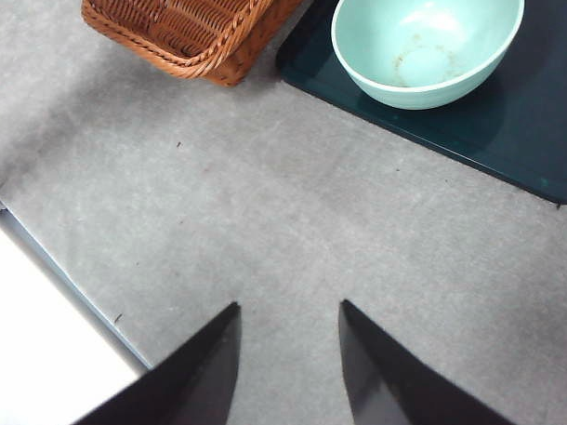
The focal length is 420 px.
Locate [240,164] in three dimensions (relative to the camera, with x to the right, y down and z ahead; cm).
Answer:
(-3.7, -4.1, 35.4)

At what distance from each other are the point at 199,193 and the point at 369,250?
15.3 centimetres

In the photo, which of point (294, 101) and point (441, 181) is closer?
point (441, 181)

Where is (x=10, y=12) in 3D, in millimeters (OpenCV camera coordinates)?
(-360, -264, 557)

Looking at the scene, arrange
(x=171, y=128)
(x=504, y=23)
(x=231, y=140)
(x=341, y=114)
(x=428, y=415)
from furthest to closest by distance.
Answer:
(x=171, y=128)
(x=231, y=140)
(x=341, y=114)
(x=504, y=23)
(x=428, y=415)

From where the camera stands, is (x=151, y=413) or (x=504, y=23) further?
(x=504, y=23)

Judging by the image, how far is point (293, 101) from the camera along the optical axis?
1.177 ft

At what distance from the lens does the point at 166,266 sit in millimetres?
344

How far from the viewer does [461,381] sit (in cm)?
24.9

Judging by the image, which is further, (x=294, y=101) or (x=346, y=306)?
(x=294, y=101)

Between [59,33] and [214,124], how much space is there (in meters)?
0.273

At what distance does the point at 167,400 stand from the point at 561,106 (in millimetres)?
310

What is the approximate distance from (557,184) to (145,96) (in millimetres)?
360

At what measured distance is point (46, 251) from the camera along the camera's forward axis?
394 millimetres

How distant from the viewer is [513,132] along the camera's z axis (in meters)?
0.285

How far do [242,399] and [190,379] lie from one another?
23.0 cm

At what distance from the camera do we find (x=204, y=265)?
13.10 inches

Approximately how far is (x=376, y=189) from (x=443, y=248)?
0.063m

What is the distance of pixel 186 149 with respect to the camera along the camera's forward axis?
0.379 metres

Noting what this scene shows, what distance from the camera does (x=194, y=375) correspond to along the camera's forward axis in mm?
82

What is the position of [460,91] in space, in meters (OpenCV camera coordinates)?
(0.112, -0.076, 0.265)

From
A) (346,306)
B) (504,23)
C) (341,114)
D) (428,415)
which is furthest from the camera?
(341,114)

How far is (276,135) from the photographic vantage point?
352 millimetres
